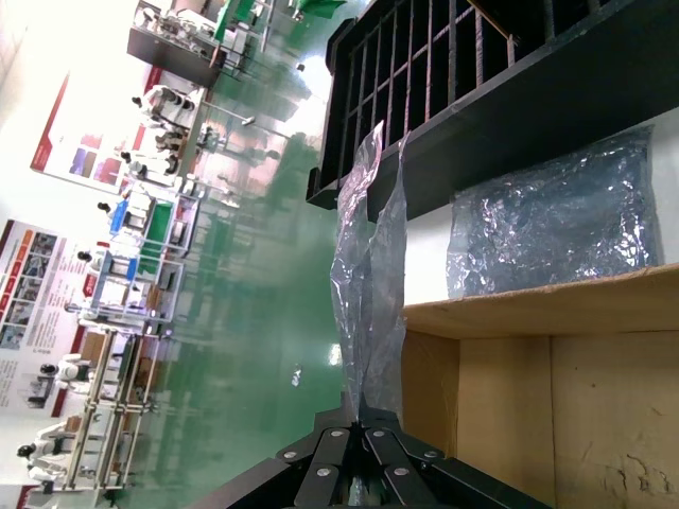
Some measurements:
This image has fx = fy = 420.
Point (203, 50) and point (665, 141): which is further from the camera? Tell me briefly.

It's point (203, 50).

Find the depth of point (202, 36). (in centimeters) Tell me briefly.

605 centimeters from the camera.

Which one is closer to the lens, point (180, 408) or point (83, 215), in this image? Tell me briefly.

I'd say point (180, 408).

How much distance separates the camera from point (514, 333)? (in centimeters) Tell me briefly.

The depth is 43 centimeters.

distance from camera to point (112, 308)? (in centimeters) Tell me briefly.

Depth: 615 centimeters.

